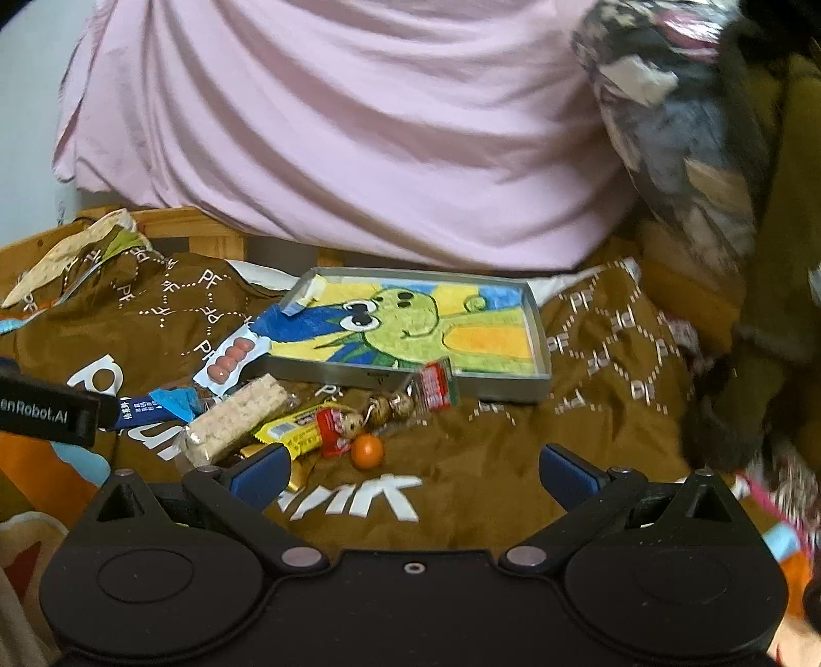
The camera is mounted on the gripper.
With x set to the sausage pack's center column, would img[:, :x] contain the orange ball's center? no
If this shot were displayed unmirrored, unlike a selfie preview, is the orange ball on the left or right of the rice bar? right
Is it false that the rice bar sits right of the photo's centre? yes
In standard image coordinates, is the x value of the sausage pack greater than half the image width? no
